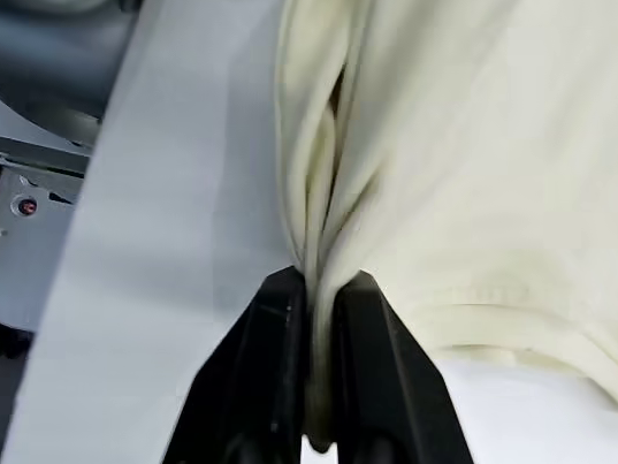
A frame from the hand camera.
> Find the depth of the spot at x=366, y=58.
~0.094 m
> whether the spot at x=128, y=6 is farther from the viewer than the spot at x=136, y=298
(Y/N)
Y
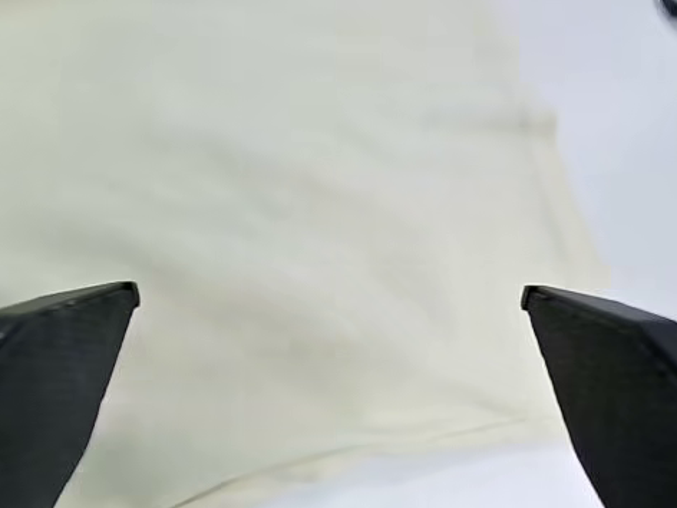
> Find the depth of the spot at x=339, y=170.
~0.188 m
